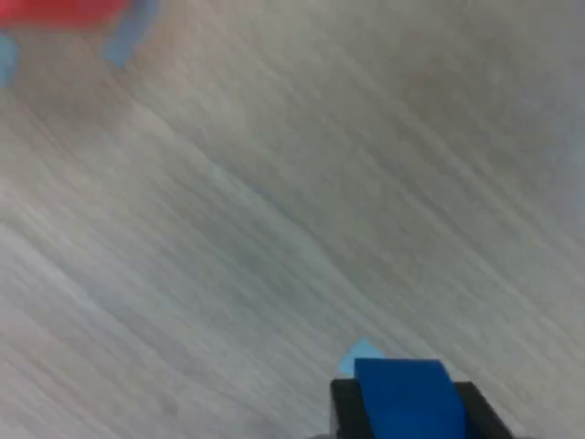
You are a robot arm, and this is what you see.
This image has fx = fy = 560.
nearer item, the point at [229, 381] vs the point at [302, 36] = point at [302, 36]
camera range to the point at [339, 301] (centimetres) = 22.7
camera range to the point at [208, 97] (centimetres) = 21.0
